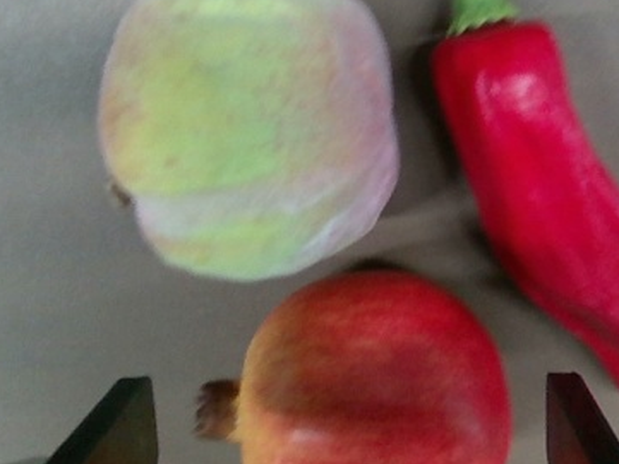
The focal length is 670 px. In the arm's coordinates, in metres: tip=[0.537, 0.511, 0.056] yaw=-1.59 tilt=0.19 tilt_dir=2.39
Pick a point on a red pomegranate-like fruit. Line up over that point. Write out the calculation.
Red pomegranate-like fruit: at (369, 415)
Spot straight below the gripper: (351, 386)
Gap right in the image ≈ 0.005 m
Gap up in the image ≈ -0.005 m
Image right, in the arm's axes = (cos(yaw), sin(yaw)) = (cos(-1.59), sin(-1.59)) = (-0.019, -1.000)
Image up, in the arm's axes = (-sin(yaw), cos(yaw)) = (1.000, -0.019)
Move = gap right × image right + gap up × image up = 0.005 × (-0.019, -1.000) + (-0.005) × (1.000, -0.019) = (-0.005, -0.005) m
Goal = tip + move = (0.537, 0.511) + (-0.005, -0.005) = (0.532, 0.506) m
Length of the move = √((-0.005)² + (-0.005)²) = 0.007 m
Lined up to begin with (within 0.02 m)? 0.007 < 0.02, so yes
